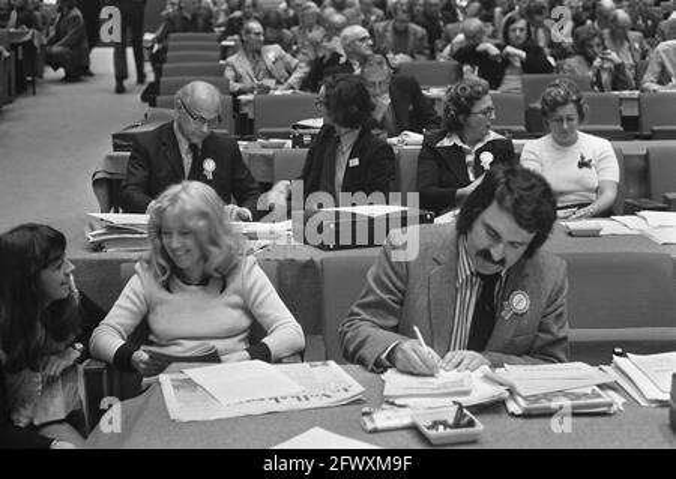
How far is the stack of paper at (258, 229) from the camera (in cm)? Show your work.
Edges: (234, 228), (292, 227)
Actual size ≈ 21.2 cm
Size in the image = √((292 - 234)² + (228 - 227)²) = 58 px
Focal length ≈ 1040 px
Depth = focal length × actual size / size in the image = 1040 × 21.2 / 58 = 380.1 cm
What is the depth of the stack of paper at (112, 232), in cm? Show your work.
Edges: (85, 232), (147, 232)
Actual size ≈ 21.4 cm
Size in the image = 147 - 85 = 62 px
Depth = focal length × actual size / size in the image = 1040 × 21.4 / 62 = 359.0 cm
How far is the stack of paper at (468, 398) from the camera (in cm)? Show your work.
Edges: (382, 393), (506, 389)
Actual size ≈ 25.9 cm
Size in the image = √((506 - 382)² + (393 - 389)²) = 124 px
Depth = focal length × actual size / size in the image = 1040 × 25.9 / 124 = 217.2 cm
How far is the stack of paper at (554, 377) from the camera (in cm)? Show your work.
Edges: (506, 381), (612, 376)
Actual size ≈ 22.8 cm
Size in the image = √((612 - 506)² + (381 - 376)²) = 106 px
Depth = focal length × actual size / size in the image = 1040 × 22.8 / 106 = 223.7 cm
